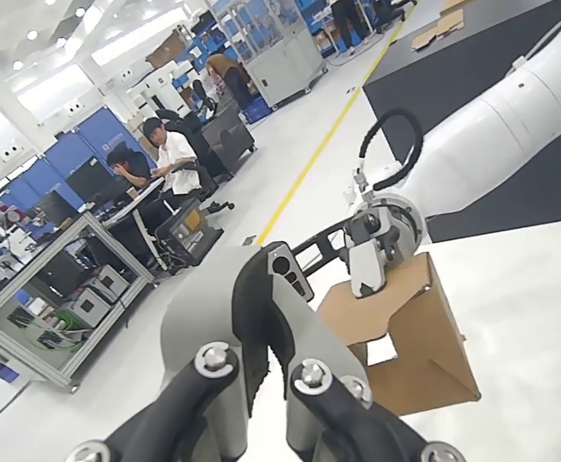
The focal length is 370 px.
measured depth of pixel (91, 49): 6.7 meters
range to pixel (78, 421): 2.3 meters
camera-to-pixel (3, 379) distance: 3.4 meters
